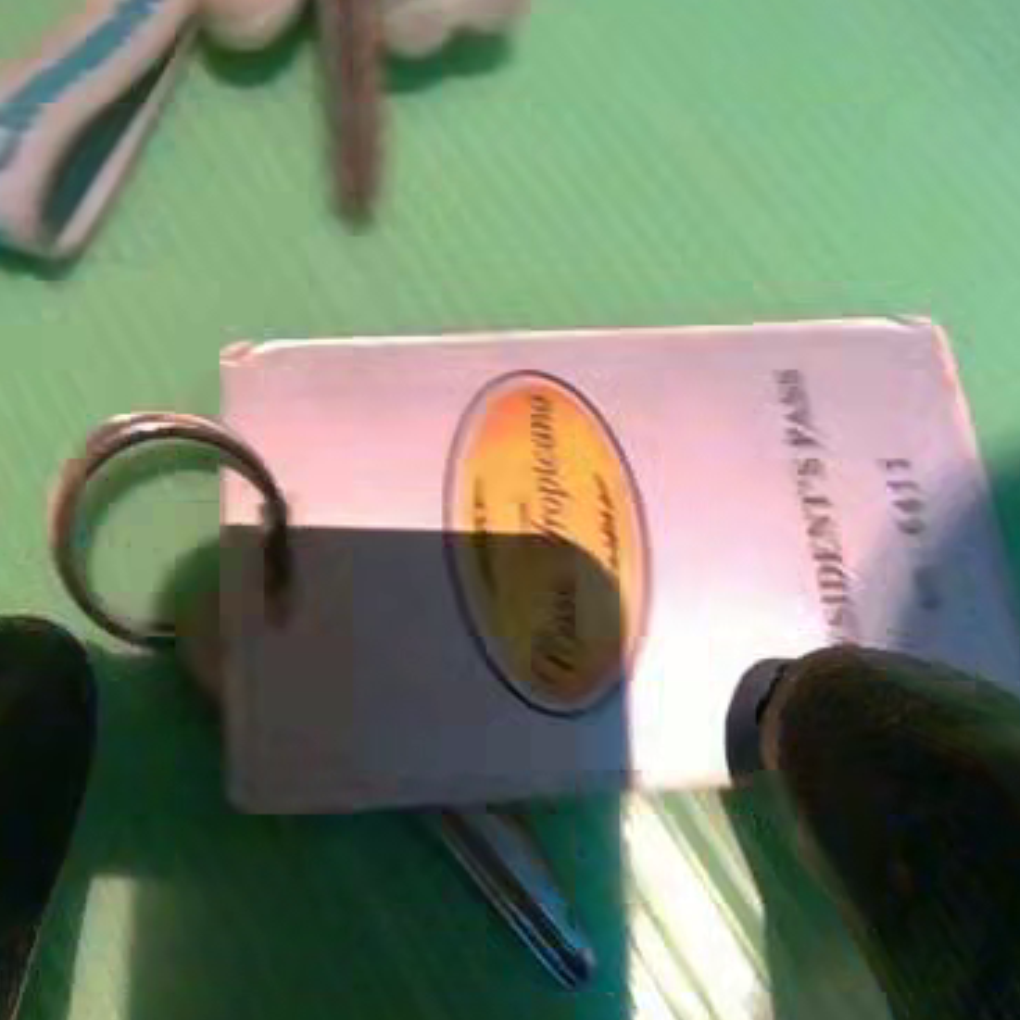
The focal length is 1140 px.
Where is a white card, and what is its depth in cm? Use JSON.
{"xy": [604, 576], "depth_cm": 11.1}
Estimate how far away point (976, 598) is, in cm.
11.1
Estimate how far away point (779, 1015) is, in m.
0.104
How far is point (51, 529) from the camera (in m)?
0.119
